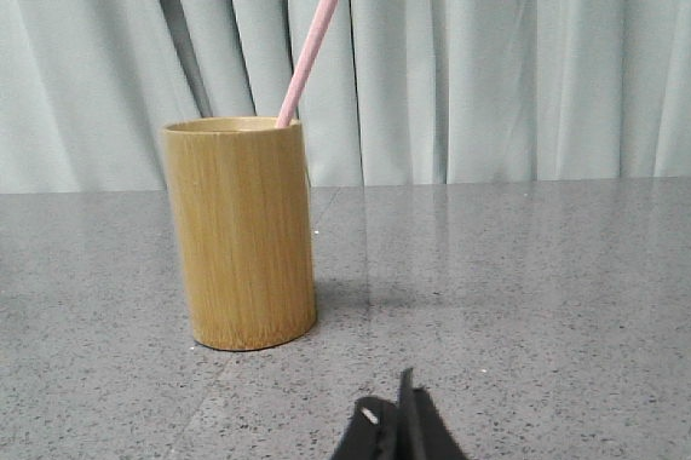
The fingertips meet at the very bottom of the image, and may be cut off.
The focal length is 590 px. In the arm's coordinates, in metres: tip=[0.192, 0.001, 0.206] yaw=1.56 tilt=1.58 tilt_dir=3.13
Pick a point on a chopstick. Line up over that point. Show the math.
Chopstick: pixel (304, 63)
Going straight down, the gripper lands: below the picture
Error right in the picture: about -0.041 m
Error up in the picture: about 0.243 m
Picture right, in the arm's axes = (cos(yaw), sin(yaw)) = (cos(1.56), sin(1.56)) = (0.011, 1.000)
Picture up, in the arm's axes = (-sin(yaw), cos(yaw)) = (-1.000, 0.011)
Move = error right * picture right + error up * picture up = -0.041 * (0.011, 1.000) + 0.243 * (-1.000, 0.011) = (-0.243, -0.038) m
New position = tip + move = (0.192, 0.001) + (-0.243, -0.038) = (-0.051, -0.037) m
Distance to move = sqrt((-0.243)^2 + (-0.038)^2) = 0.246 m
Lined up before moving (within 0.02 m)? 0.246 >= 0.02, so no
